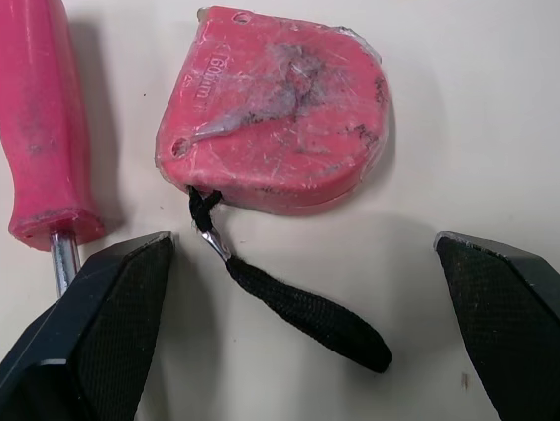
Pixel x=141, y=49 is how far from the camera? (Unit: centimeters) Estimated at 12.4 cm.
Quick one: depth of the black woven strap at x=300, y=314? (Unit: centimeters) I'd estimate 9.2 cm.
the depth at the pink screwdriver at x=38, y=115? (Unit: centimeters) 9.5 cm from the camera.
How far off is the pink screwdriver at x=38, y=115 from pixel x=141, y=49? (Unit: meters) My estimate is 0.043 m.
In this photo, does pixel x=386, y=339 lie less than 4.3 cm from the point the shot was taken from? nope
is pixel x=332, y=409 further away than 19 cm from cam nope
